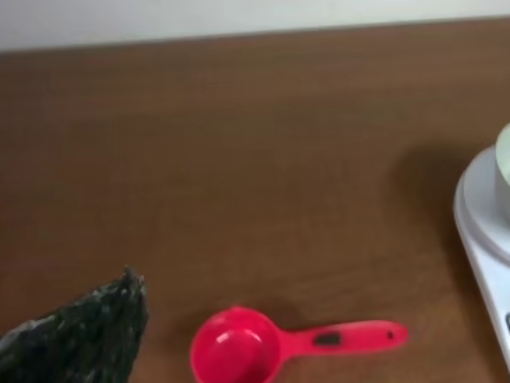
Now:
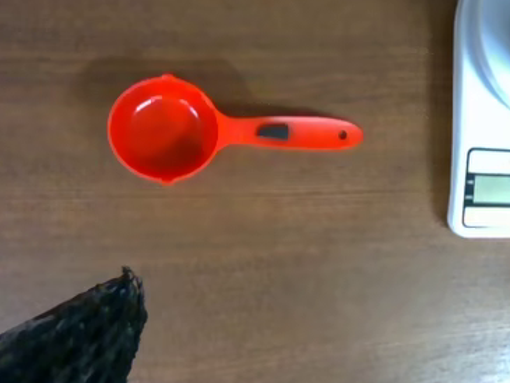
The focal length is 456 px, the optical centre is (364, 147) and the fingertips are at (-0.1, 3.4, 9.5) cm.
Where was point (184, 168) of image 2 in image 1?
out of view
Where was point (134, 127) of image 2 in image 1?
[212, 359]
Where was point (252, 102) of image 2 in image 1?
[307, 323]
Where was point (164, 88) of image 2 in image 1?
[232, 320]
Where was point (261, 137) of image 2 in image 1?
[318, 346]
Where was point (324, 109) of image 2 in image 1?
[368, 316]
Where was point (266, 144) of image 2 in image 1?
[323, 351]
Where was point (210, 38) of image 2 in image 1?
[266, 282]
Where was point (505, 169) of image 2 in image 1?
out of view
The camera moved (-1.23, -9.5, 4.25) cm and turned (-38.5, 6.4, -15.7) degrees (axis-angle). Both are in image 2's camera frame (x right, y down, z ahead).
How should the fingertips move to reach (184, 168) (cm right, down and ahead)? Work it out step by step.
In image 1: out of view, so can't triangulate
Depth by eye ≈ 26.8 cm
Right of the camera = (x - centre x) * depth / focal length = (184 - 364) * 26.8 / 456 = -10.6 cm
Down from the camera = (y - centre y) * depth / focal length = (168 - 147) * 26.8 / 456 = 1.2 cm
From the fingertips = (right, down, depth) - fingertips = (-10.6, 1.2, 26.8) - (-0.1, 3.4, 9.5) = (-10.5, -2.2, 17.3) cm
Between the fingers? no
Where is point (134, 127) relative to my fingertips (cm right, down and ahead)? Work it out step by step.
In image 1: (212, 359)
Lens distortion: small
With the camera's turn undone = (212, 359) rotated by (38.5, -6.4, 15.7) degrees = (150, -14)
Shift in y = -14 - 127 = -141 px
Pixels from centre = -14 - 147 = -161 px
Depth = (focal length * move down - pixels from centre * move ahead) / shift = (456 * (-9.5) - (-161) * 4.25) / (-141) = (-4332 - (-684.25)) / (-141) = -3647.75 / (-141) = 25.9 cm
Right of the camera = (x - centre x) * depth / focal length = (134 - 364) * 25.9 / 456 = -13.1 cm
Down from the camera = (y - centre y) * depth / focal length = (127 - 147) * 25.9 / 456 = -1.1 cm
From the fingertips = (right, down, depth) - fingertips = (-13.1, -1.1, 25.9) - (-0.1, 3.4, 9.5) = (-13.0, -4.5, 16.4) cm
Between the fingers? no
